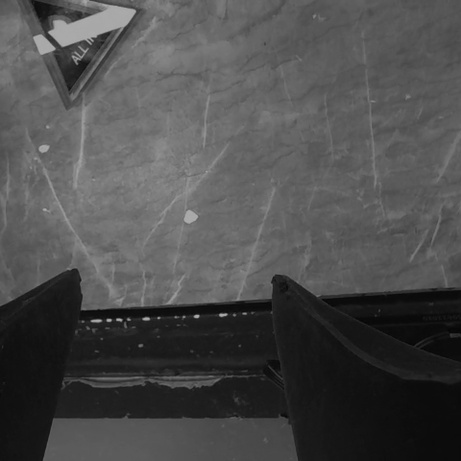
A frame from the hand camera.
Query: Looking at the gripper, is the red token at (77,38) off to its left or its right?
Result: left
